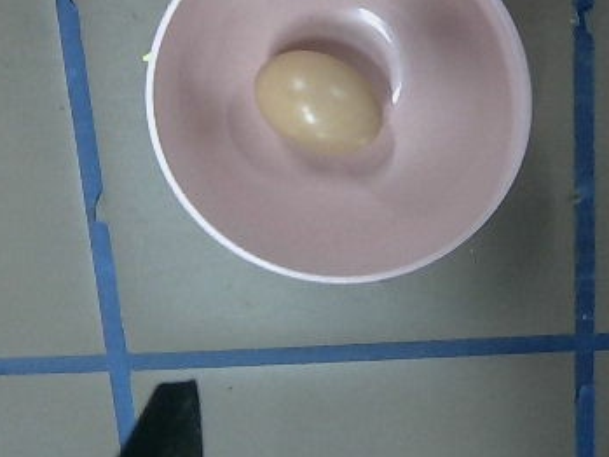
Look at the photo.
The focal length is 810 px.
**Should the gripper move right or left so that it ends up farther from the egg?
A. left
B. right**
B.

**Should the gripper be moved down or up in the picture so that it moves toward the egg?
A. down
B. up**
B.

